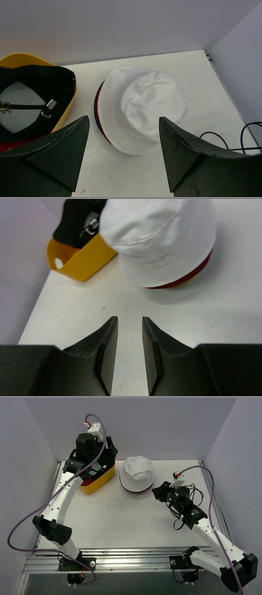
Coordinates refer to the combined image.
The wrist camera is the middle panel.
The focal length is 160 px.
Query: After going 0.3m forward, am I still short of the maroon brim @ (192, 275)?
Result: no
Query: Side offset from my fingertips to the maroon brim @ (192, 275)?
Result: 0.129m to the right
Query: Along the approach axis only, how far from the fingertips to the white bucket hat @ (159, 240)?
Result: roughly 0.143m
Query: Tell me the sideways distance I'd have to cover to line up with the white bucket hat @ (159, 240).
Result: 0.048m to the right
